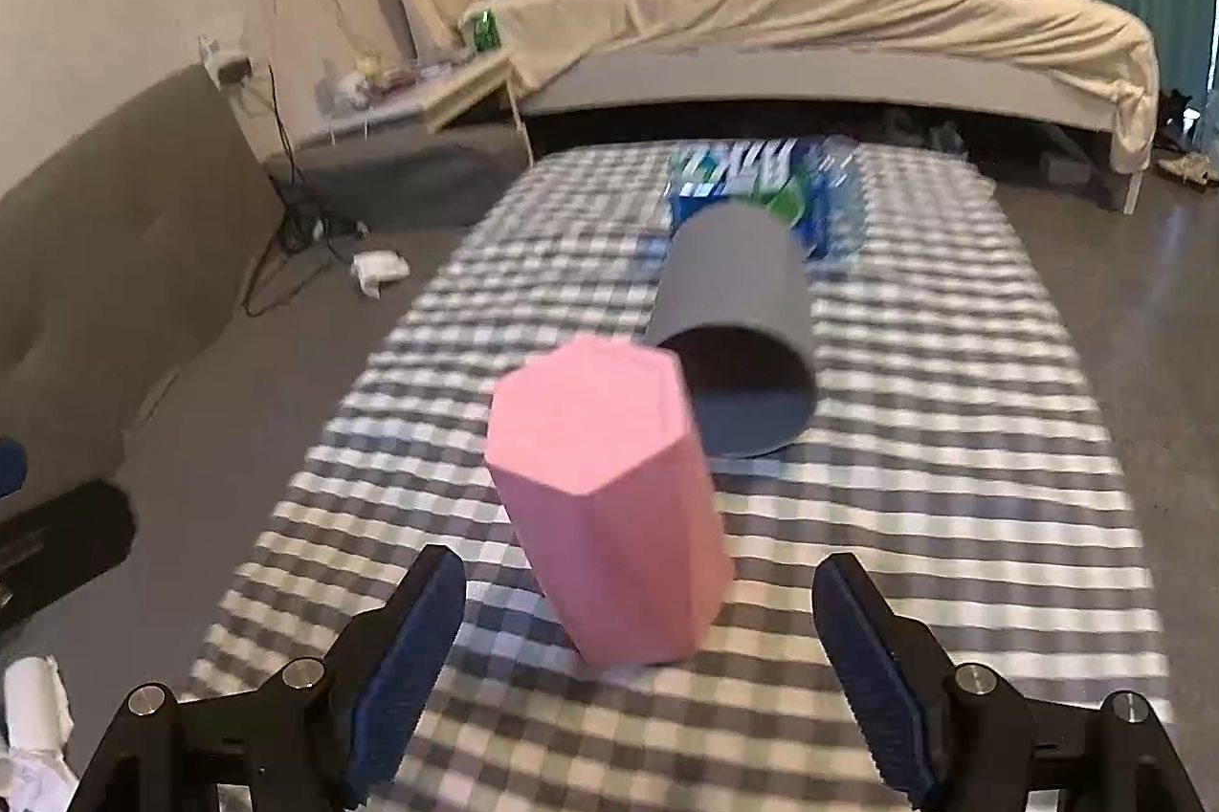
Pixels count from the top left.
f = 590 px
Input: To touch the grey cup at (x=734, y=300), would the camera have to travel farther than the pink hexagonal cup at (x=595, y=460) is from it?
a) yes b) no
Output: a)
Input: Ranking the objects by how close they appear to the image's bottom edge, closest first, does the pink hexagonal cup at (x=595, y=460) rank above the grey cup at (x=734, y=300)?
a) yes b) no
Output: a)
